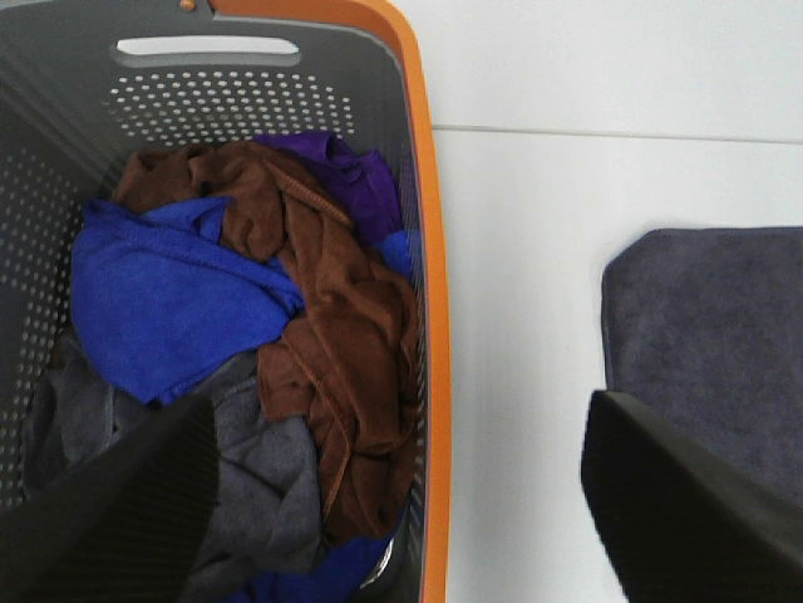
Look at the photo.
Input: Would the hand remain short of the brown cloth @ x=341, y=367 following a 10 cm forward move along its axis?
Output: yes
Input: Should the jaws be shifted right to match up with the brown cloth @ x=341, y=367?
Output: no
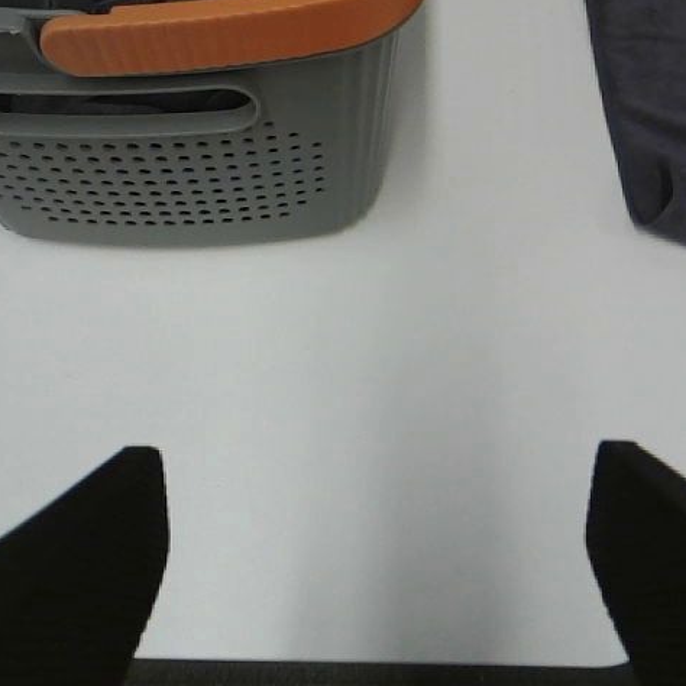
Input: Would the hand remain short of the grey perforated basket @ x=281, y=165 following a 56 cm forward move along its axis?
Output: no
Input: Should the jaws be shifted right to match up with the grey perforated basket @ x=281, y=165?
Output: no
